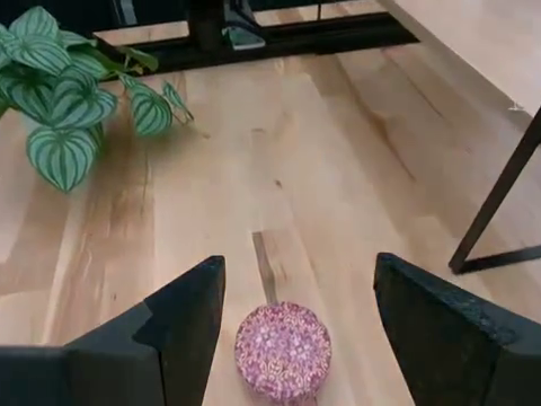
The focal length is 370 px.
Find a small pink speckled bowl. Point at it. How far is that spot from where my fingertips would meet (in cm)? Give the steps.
Where the fingertips would meet: pixel (299, 267), depth ≈ 10.9 cm
Small pink speckled bowl: pixel (283, 350), depth ≈ 22.8 cm
Ahead = object depth - fingertip depth = 22.8 - 10.9 = 11.9 cm
Right of the fingertips ≈ 0.1 cm
Down from the fingertips ≈ 7.2 cm
Straight-line distance = √(ahead² + right² + down²) = √(11.9² + 0.1² + 7.2²) = 13.9 cm
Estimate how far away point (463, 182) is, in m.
0.374
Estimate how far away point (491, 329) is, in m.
0.062
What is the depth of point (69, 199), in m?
0.382
